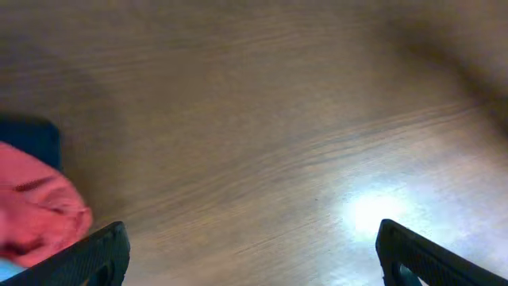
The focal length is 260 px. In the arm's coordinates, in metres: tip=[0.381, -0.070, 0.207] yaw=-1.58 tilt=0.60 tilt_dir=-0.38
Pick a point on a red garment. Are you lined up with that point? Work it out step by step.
Red garment: pixel (36, 210)
Going straight down, the gripper lands at: (209, 188)
Offset right in the image ≈ -0.144 m
Offset up in the image ≈ -0.011 m
Image right, in the arm's axes = (cos(yaw), sin(yaw)) = (cos(-1.58), sin(-1.58)) = (-0.009, -1.000)
Image up, in the arm's axes = (-sin(yaw), cos(yaw)) = (1.000, -0.009)
Move = offset right × image right + offset up × image up = -0.144 × (-0.009, -1.000) + (-0.011) × (1.000, -0.009) = (-0.010, 0.144) m
Goal = tip + move = (0.381, -0.070) + (-0.010, 0.144) = (0.371, 0.074) m
Length of the move = √((-0.010)² + 0.144²) = 0.144 m
Lined up (within 0.02 m)? 0.144 ≥ 0.02, so no
